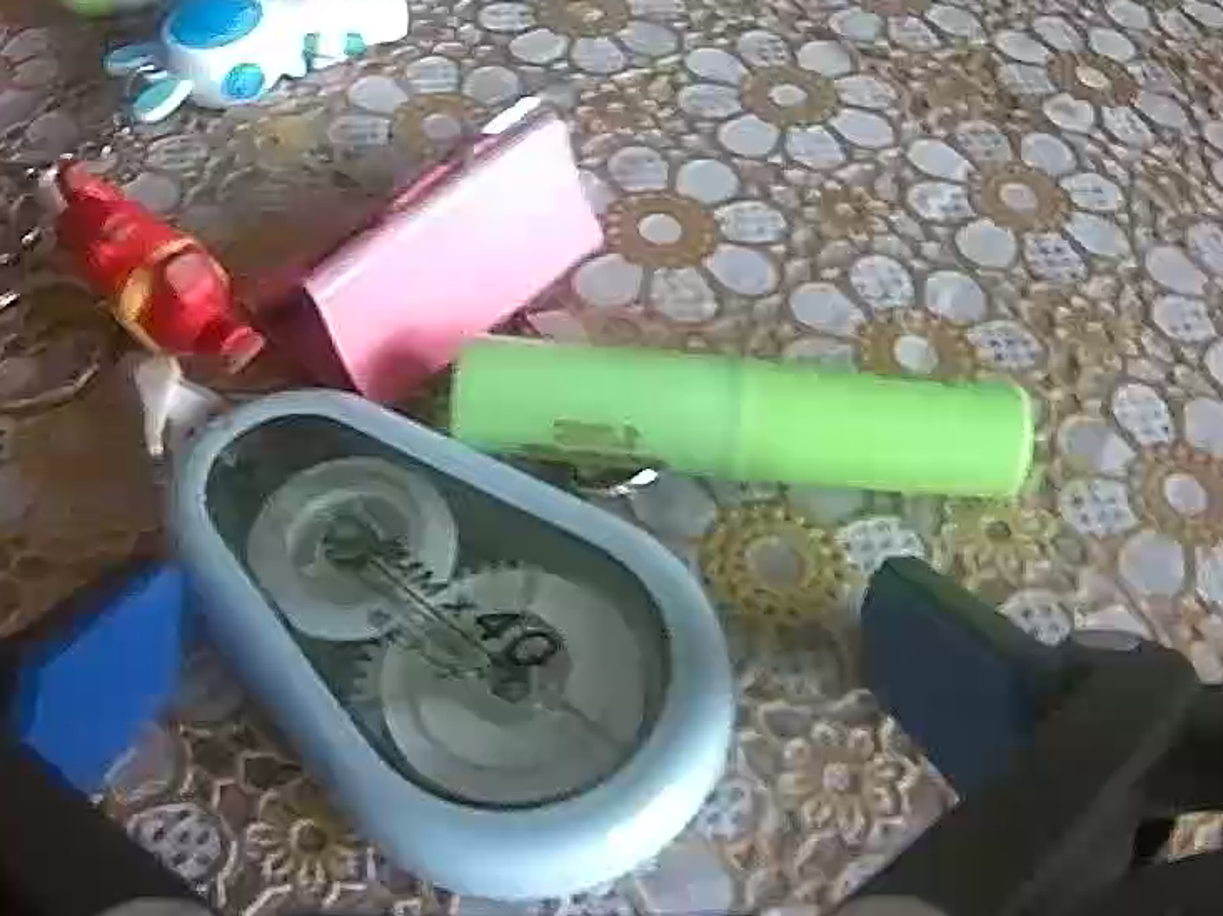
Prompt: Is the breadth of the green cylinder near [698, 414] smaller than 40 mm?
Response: yep

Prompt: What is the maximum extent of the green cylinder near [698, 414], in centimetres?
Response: That's around 8.1 cm.

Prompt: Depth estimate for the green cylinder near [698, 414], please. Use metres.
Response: 0.164 m, roughly.

